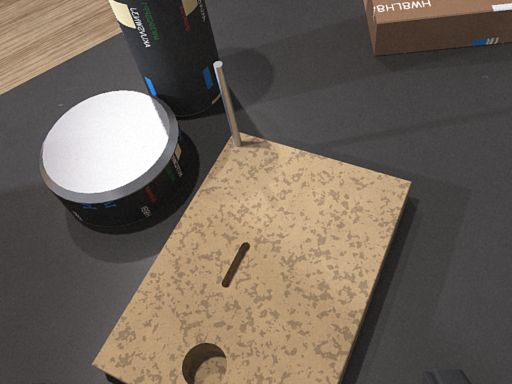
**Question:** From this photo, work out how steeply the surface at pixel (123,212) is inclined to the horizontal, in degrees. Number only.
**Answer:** 90

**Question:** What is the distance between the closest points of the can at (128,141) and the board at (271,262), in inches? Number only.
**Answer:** 0.7

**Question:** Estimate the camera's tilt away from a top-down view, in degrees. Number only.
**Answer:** 34

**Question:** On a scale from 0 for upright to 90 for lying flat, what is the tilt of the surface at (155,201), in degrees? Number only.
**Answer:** 0

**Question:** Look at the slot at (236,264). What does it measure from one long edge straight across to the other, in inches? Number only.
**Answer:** 0.2

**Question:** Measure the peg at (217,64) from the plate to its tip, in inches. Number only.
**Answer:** 2.5

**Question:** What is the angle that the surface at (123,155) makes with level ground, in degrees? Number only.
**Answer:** 0

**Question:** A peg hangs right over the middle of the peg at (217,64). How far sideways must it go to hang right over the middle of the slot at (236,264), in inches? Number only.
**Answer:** 3.1

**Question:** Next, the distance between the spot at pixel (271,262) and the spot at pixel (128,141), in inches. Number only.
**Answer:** 4.3

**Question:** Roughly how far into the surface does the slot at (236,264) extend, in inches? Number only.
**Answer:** 0.3

